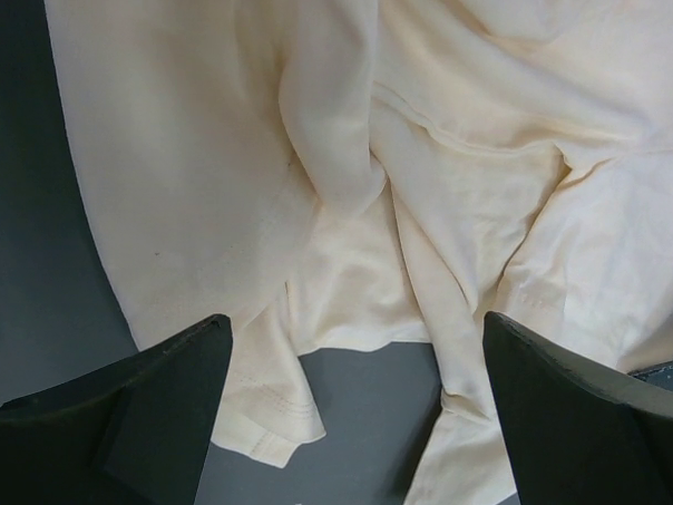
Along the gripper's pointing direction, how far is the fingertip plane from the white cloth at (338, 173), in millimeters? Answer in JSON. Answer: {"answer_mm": 54}
